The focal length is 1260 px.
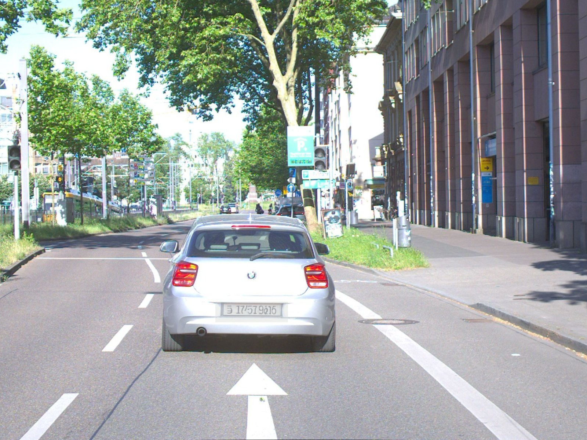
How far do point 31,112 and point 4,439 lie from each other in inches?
2028

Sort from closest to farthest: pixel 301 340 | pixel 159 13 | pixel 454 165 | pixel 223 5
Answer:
pixel 301 340
pixel 159 13
pixel 223 5
pixel 454 165

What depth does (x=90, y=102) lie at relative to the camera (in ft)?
219

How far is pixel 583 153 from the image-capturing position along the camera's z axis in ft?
111

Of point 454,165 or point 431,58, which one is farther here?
point 431,58

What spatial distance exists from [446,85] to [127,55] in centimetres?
2107

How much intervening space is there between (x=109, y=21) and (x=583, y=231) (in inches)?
840

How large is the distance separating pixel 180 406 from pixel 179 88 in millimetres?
63502

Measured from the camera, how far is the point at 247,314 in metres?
11.9

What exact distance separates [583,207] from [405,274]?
8.73 m

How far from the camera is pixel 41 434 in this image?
330 inches

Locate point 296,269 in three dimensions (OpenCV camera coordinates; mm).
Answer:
(34, 463, 11906)

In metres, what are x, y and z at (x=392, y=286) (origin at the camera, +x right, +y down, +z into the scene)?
(1.90, 1.26, 24.11)

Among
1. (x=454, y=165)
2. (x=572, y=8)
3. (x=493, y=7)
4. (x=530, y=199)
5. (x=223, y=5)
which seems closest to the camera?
(x=572, y=8)

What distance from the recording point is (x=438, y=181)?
69.3m

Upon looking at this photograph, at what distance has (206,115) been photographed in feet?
236

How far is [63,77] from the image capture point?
57591 millimetres

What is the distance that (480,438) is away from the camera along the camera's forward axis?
8334 millimetres

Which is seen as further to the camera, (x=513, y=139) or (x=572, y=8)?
(x=513, y=139)

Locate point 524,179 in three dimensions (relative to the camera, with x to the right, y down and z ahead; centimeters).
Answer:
(791, -137, 4310)

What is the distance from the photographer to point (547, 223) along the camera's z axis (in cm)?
3933

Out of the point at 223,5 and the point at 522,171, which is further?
the point at 223,5

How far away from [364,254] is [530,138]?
35.2ft
